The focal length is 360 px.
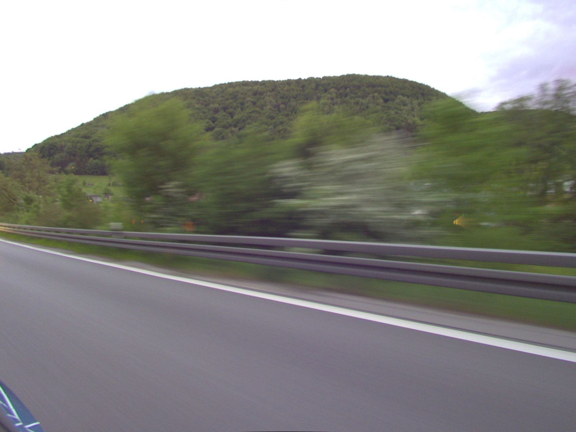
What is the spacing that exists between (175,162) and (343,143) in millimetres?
7707

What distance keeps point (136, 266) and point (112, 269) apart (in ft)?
2.64

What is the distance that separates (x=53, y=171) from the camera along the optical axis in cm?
6691

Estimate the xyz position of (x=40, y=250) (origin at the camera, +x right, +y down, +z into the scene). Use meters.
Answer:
(-13.47, 1.83, 19.55)

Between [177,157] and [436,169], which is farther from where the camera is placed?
[177,157]

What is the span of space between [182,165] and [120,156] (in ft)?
9.45

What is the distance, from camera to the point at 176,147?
52.5 feet

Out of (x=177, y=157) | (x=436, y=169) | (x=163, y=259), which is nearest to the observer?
(x=163, y=259)

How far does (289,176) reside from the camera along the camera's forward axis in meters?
11.3

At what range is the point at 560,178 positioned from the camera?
54190 mm

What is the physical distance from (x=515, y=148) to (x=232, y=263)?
11590 millimetres

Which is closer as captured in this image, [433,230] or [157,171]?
[433,230]

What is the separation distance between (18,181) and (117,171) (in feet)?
209

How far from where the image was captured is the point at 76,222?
84.1 ft

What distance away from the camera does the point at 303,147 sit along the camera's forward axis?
13003 millimetres

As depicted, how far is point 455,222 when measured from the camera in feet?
44.7

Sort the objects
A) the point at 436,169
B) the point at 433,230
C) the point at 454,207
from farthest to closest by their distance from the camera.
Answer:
the point at 436,169, the point at 433,230, the point at 454,207

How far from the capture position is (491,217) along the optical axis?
506 inches

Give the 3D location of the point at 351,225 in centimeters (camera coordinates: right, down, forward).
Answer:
(184, 27, 1036)

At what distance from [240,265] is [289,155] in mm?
6050

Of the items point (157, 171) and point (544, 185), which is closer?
point (157, 171)

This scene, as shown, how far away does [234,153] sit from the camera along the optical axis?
40.1 feet

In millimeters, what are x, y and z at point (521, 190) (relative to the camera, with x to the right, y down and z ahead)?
(8913, -955, 13747)
